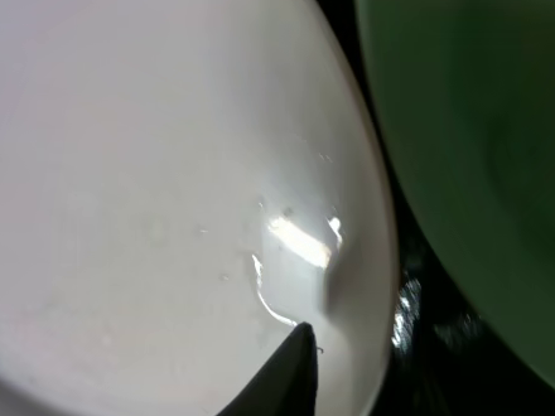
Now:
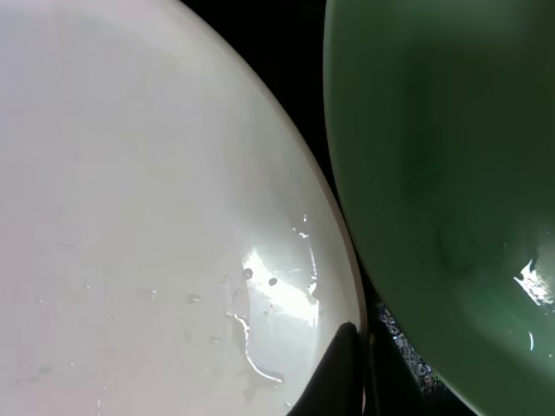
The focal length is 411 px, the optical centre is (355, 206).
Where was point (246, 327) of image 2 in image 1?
[258, 263]
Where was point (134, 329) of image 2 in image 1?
[135, 260]
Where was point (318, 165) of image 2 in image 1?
[341, 60]
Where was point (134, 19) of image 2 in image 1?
out of view
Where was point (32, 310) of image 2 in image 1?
[29, 237]
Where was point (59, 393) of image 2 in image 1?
[64, 327]
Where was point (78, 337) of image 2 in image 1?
[78, 267]
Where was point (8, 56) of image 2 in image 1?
out of view
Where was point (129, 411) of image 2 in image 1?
[135, 349]
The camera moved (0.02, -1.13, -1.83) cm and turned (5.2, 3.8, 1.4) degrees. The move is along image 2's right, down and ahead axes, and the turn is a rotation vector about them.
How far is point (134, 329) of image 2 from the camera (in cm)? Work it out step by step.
Match in image 1: (135, 260)
Lens distortion: small
Corrected for the turn = (135, 260) rotated by (-5.2, -3.8, -1.4) degrees = (96, 308)
Parallax in x = 96 - 134 = -38 px
Pixels from centre = 96 - 355 = -259 px
Depth = (focal length · move right - pixels from centre · move ahead) / parallax = (411 · 0.02 - (-259) · (-1.83)) / (-38) = (8.22 - 473.97) / (-38) = -465.75 / (-38) = 12.3 cm
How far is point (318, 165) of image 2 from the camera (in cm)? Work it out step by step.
Match in image 1: (341, 60)
Lens distortion: small
Corrected for the turn = (341, 60) rotated by (-5.2, -3.8, -1.4) degrees = (311, 101)
Parallax in y = 101 - 165 = -64 px
Pixels from centre = 101 - 206 = -105 px
Depth = (focal length · move down - pixels from centre · move ahead) / parallax = (411 · (-1.13) - (-105) · (-1.83)) / (-64) = (-464.43 - 192.15) / (-64) = -656.58 / (-64) = 10.3 cm
